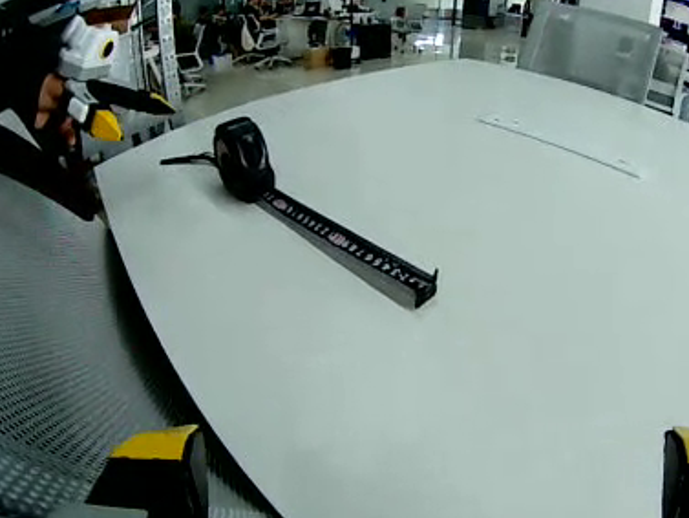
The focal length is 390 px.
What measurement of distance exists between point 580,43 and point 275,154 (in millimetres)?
1043

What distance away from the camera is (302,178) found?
0.480 m

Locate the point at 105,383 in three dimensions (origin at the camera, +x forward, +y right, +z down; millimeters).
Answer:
(243, -187, 91)

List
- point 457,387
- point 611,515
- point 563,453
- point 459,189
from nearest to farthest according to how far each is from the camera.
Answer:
point 611,515 → point 563,453 → point 457,387 → point 459,189

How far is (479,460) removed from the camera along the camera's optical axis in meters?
0.190

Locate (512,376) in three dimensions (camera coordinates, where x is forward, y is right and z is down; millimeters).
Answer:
(232, 109, 79)

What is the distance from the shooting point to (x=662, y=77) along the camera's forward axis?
195.0cm

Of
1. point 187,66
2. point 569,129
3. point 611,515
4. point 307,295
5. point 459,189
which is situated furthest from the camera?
point 187,66

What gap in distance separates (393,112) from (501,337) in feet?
1.766

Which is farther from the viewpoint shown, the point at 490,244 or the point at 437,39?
the point at 437,39

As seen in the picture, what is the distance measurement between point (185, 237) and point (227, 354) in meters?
0.180

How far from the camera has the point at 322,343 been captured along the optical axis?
27.2 cm

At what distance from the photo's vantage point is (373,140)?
568 mm

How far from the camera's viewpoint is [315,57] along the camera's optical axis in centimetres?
441.1

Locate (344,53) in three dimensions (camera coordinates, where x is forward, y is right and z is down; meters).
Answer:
(4.368, -0.095, -2.535)

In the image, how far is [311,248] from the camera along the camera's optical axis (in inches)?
14.22

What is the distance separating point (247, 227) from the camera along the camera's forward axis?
399mm

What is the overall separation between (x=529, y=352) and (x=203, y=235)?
0.331m

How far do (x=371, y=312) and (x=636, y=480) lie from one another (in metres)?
0.222

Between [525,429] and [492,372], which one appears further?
[492,372]

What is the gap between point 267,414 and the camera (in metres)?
0.230

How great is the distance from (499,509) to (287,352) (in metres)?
0.172

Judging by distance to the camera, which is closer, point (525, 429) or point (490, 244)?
point (525, 429)
